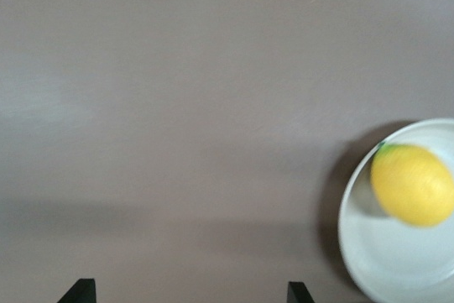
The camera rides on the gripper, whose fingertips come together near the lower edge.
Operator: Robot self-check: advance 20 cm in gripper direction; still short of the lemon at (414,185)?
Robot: No.
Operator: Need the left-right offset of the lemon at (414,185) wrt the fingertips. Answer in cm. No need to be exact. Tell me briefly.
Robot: Just about 18 cm right.
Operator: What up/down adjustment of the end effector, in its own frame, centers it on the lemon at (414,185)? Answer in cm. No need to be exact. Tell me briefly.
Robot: Should be 4 cm up.
